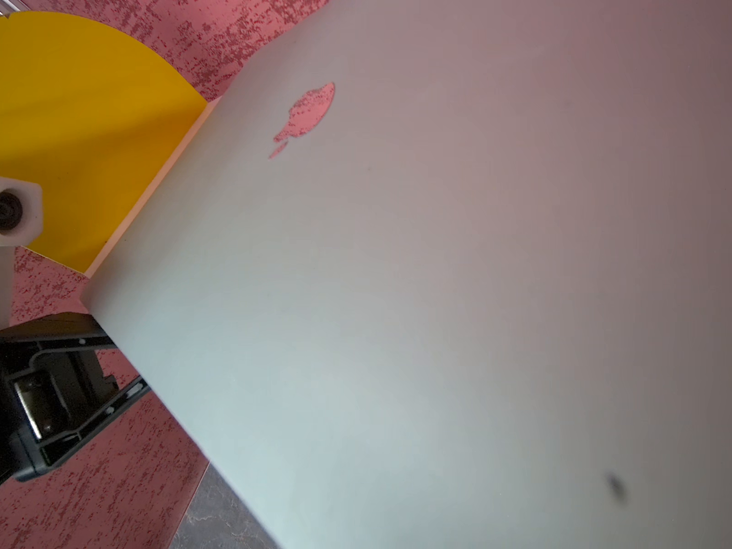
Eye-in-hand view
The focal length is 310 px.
the point at x=200, y=375 vs the point at x=120, y=443 farther: The point at x=120, y=443
measured distance the point at x=214, y=386 to the point at x=120, y=443: 0.705 m
depth at the point at x=57, y=289: 0.488 m
farther from viewpoint the point at x=214, y=386 vs the point at x=399, y=316: The point at x=214, y=386
true distance the point at x=283, y=270 to the point at x=200, y=375: 0.036 m
